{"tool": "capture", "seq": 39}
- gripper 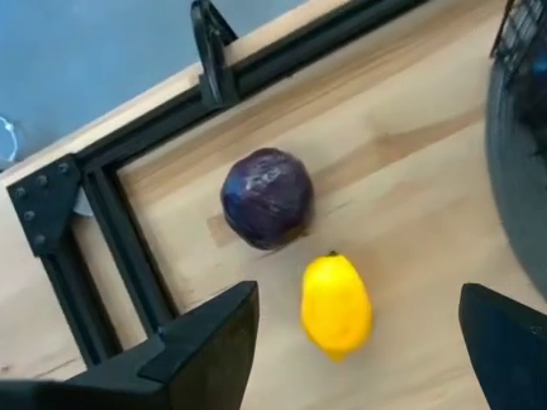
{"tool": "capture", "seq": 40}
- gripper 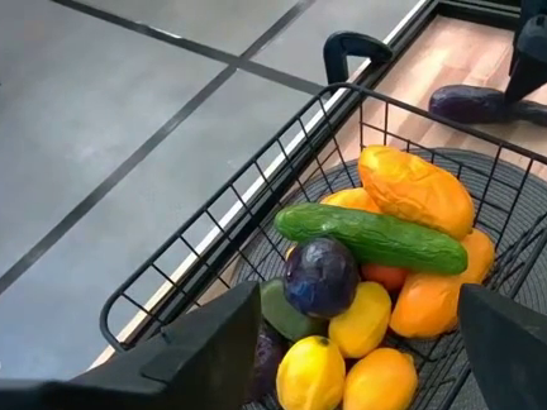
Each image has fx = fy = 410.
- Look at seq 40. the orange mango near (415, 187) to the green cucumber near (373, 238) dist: 2 inches
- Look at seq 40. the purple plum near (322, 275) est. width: 2 inches
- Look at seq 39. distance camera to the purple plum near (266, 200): 10 inches
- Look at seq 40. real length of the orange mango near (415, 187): 4 inches
